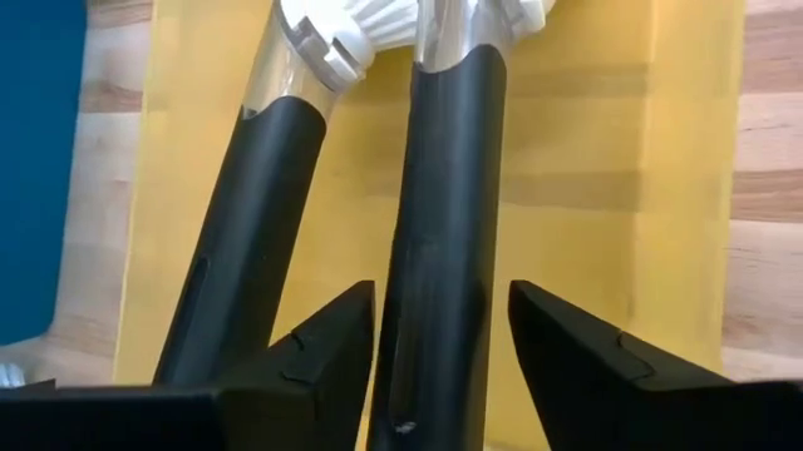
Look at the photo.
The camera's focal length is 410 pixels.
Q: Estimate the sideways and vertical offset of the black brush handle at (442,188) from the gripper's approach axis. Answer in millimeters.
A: Left 2 millimeters and up 27 millimeters
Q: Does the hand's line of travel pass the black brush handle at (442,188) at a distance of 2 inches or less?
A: Yep
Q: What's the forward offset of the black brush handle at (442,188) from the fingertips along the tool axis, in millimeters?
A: Approximately 10 millimeters
